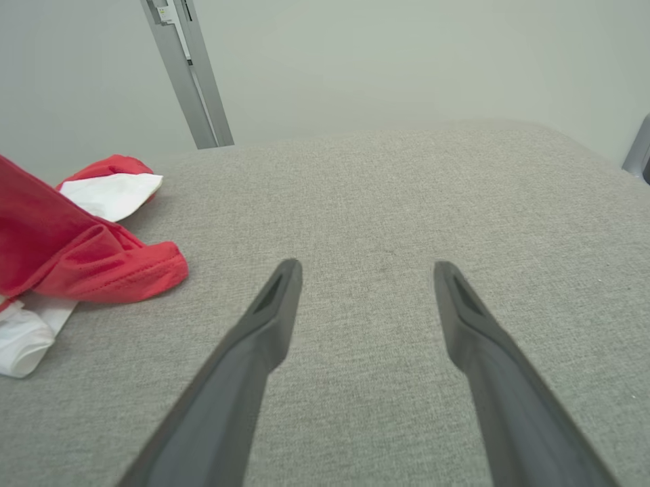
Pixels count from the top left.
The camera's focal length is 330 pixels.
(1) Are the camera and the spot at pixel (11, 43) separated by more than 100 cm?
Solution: no
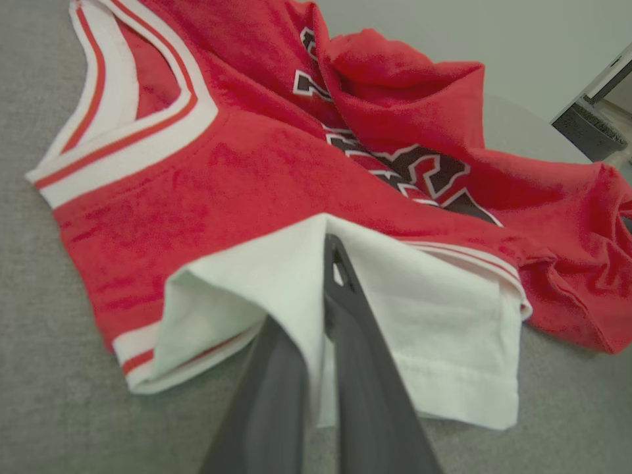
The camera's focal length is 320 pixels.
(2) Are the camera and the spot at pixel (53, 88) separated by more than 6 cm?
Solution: yes
